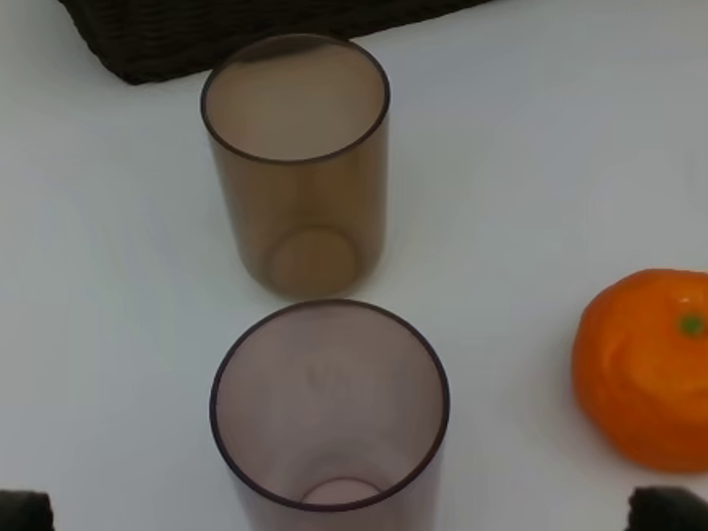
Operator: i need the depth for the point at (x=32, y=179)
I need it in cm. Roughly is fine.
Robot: roughly 46 cm
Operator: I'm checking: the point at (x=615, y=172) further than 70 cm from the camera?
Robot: nope
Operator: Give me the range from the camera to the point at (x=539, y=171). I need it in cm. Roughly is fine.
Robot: roughly 47 cm
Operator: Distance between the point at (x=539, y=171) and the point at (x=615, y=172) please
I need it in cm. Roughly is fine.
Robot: roughly 3 cm
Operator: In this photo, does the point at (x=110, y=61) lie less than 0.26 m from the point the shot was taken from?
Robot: nope
